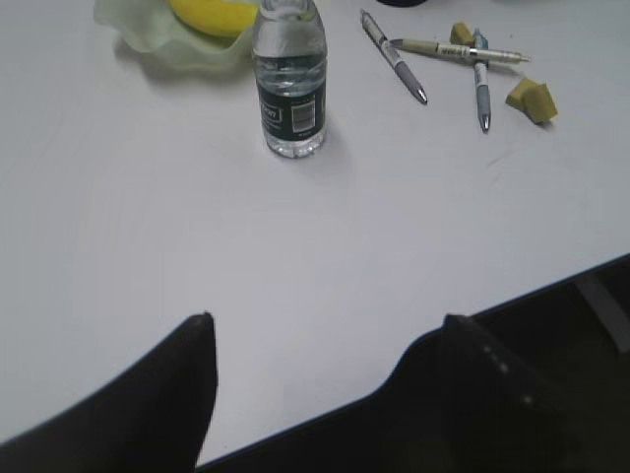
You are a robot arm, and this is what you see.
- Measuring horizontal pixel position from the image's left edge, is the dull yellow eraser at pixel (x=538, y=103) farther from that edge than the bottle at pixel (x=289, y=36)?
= yes
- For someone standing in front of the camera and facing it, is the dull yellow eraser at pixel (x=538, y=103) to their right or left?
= left
